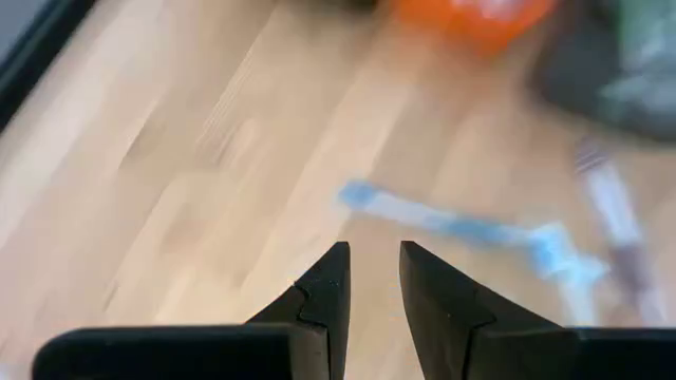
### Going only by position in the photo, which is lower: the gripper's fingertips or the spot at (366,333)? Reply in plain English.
The spot at (366,333) is lower in the photo.

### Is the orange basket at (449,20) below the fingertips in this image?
No.

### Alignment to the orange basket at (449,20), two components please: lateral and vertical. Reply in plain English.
For the TCP to aim directly at the orange basket, the required in-plane correction is 2.7 inches to the right and 3.5 inches up.

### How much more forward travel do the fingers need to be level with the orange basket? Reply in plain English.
The axial distance from the jaws to the orange basket is 7.2 inches.

